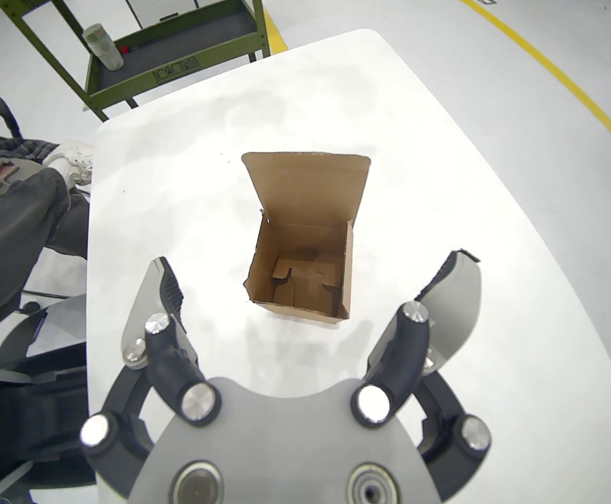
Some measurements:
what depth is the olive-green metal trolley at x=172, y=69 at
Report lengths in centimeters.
61.6

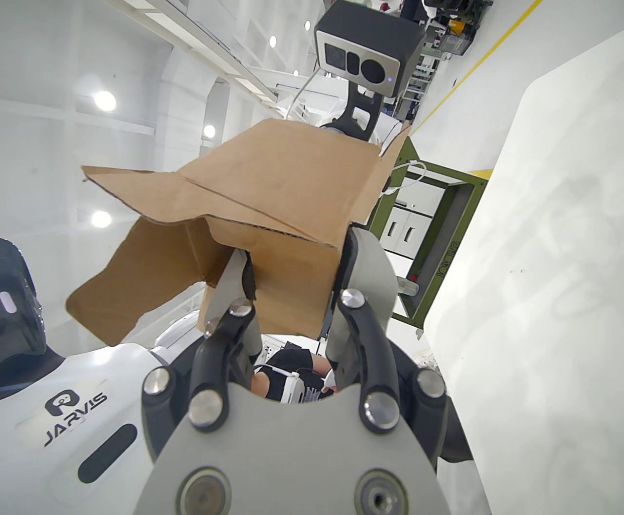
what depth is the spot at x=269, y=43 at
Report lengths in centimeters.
447.2

